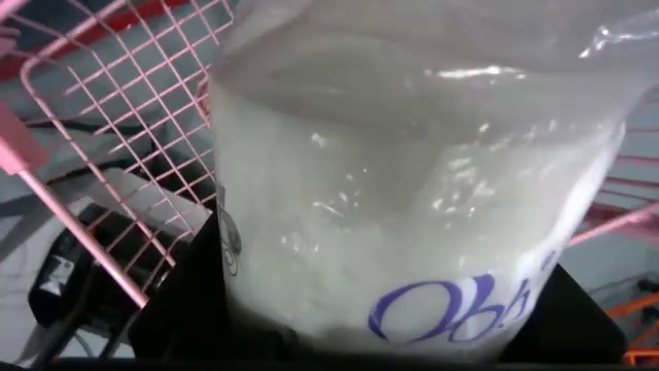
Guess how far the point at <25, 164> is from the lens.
About 22.5 centimetres from the camera.

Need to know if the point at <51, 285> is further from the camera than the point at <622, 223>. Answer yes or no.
Yes.

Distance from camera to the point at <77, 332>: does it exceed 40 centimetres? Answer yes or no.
Yes.

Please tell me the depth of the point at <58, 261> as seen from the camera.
The point at <58, 261> sits about 75.6 centimetres away.

